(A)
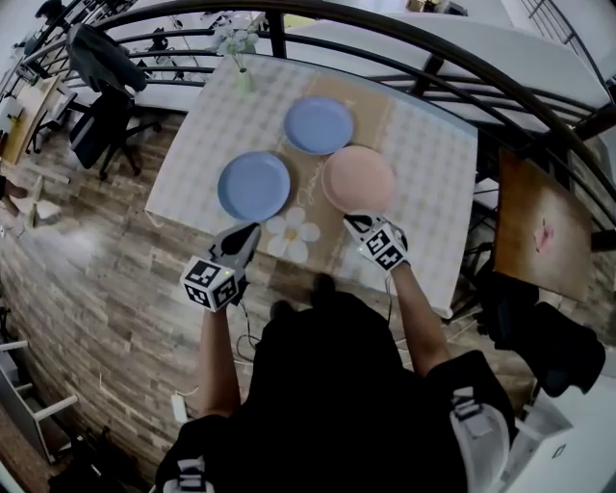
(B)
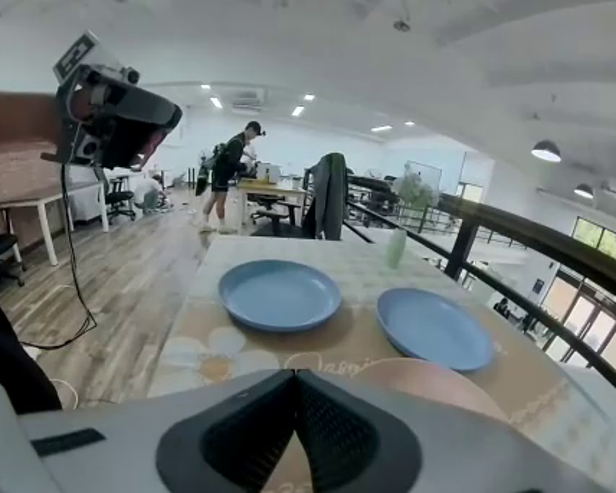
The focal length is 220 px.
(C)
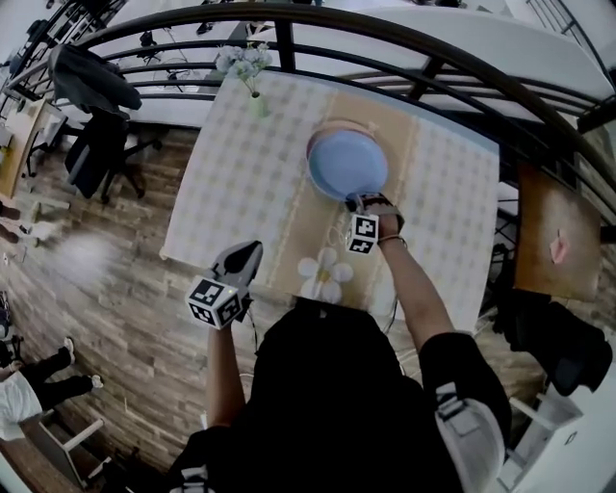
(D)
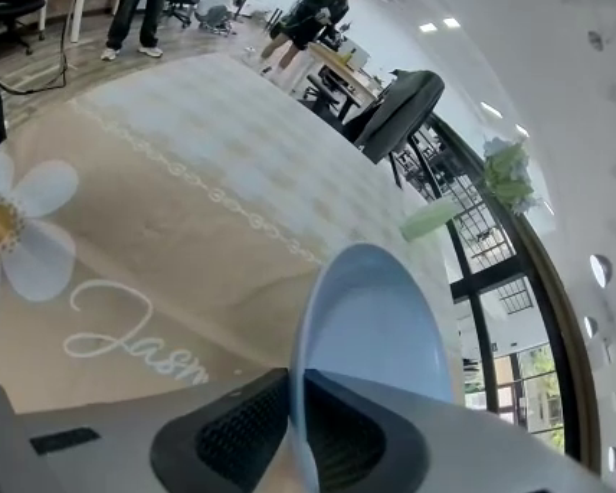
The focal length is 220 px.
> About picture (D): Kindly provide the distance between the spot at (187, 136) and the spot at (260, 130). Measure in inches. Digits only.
5.3
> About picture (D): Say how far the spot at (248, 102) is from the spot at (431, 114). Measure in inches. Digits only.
53.6
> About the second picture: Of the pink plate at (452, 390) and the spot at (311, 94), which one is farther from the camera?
spot at (311, 94)
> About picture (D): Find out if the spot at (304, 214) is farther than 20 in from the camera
Nope
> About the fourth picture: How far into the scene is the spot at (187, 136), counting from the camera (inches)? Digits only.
9.2
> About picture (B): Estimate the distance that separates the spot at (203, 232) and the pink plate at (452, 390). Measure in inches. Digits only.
127.9
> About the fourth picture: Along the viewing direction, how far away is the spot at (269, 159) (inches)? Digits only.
12.0
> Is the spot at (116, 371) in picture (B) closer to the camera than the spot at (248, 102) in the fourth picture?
Nope
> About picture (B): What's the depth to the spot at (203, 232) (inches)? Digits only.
116.8
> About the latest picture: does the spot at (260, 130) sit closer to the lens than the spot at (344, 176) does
Yep
